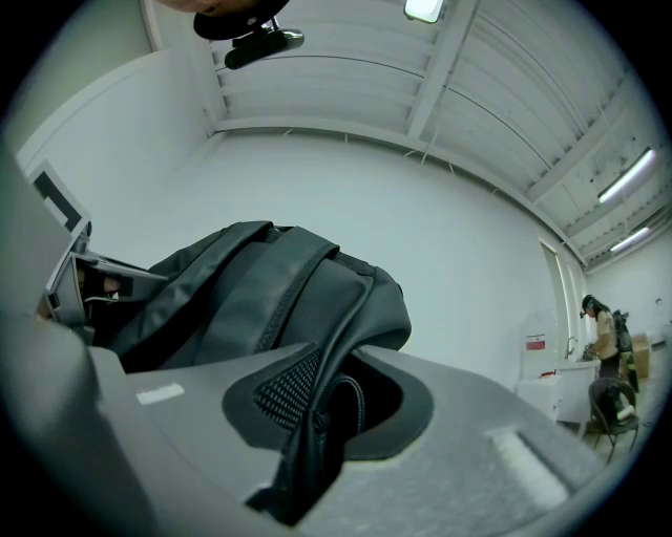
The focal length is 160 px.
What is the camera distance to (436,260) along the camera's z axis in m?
0.823

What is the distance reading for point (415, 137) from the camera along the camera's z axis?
1.021 metres

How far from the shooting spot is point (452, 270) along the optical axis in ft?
2.652

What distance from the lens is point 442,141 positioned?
1080mm

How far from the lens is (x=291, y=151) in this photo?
1.101 metres

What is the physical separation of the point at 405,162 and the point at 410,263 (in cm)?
101.9

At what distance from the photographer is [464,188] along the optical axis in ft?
3.813

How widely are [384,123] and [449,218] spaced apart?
39.85 inches

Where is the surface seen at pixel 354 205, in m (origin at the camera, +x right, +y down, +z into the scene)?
(0.124, -0.373, 0.923)

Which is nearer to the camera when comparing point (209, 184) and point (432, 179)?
point (209, 184)

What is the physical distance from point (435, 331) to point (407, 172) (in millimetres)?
1193

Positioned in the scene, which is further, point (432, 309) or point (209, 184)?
point (209, 184)

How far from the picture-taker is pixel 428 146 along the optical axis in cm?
104.6

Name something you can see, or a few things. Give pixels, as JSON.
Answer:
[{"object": "backpack", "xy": [264, 295]}]

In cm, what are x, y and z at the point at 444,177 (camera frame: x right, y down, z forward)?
(102.2, -81.8, 117.3)

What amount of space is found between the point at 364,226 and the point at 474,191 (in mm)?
1351

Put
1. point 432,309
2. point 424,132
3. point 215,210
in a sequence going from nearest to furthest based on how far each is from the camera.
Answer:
point 432,309 → point 215,210 → point 424,132

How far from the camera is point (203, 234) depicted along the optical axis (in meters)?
0.753
